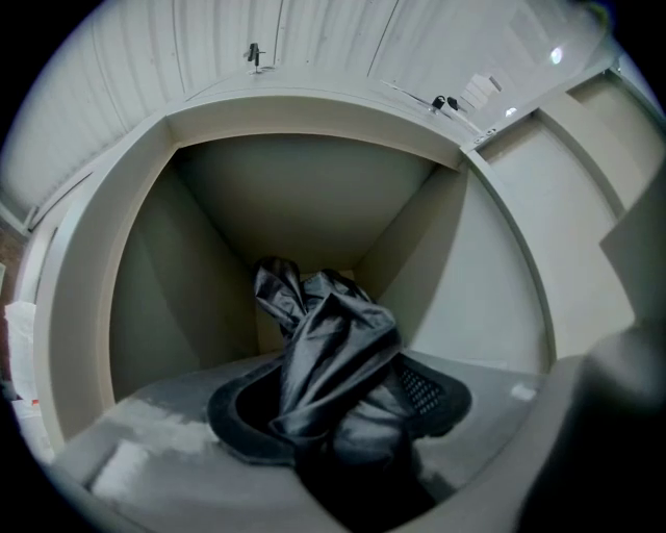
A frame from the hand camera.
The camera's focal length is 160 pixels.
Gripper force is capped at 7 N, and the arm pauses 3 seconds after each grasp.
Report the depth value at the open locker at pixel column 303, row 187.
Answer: 16.1 cm
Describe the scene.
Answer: A fisheye view looks into a pale, box-like compartment with an open front. A bundle of shiny dark material rests over a black holder with a perforated part. Pale panels surround the opening, and another recess is visible on the right.
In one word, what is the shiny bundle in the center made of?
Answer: Fabric
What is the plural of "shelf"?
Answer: Shelves
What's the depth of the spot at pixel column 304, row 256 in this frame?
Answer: 33.3 cm
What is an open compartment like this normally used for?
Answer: Storing things
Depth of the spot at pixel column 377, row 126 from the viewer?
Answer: 9.2 cm
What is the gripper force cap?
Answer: 7 N
